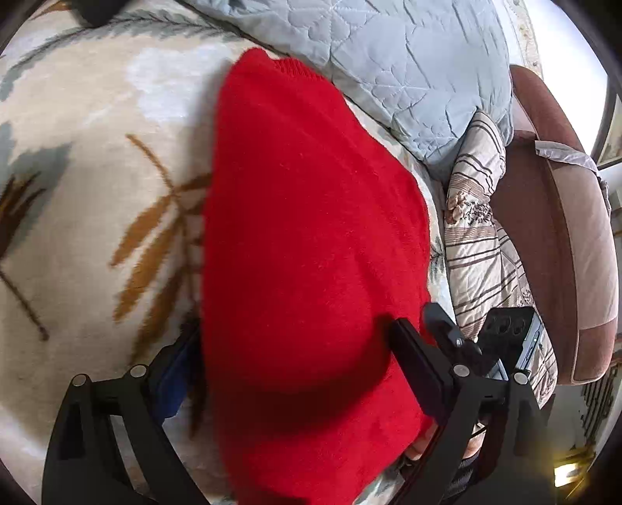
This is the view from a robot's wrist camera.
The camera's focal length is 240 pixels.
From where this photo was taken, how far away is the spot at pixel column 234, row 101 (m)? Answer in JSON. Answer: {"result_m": 0.109}
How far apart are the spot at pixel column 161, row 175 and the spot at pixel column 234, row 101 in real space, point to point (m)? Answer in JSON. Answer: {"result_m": 0.057}
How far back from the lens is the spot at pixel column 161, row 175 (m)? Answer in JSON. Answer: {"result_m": 0.103}
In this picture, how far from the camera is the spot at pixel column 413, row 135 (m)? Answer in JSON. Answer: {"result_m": 0.305}
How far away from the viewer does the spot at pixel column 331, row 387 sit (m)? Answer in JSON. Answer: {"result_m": 0.087}
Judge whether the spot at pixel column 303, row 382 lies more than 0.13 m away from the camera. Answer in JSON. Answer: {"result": false}
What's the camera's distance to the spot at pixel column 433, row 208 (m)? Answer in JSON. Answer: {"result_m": 0.339}
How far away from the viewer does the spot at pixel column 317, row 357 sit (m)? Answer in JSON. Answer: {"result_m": 0.087}
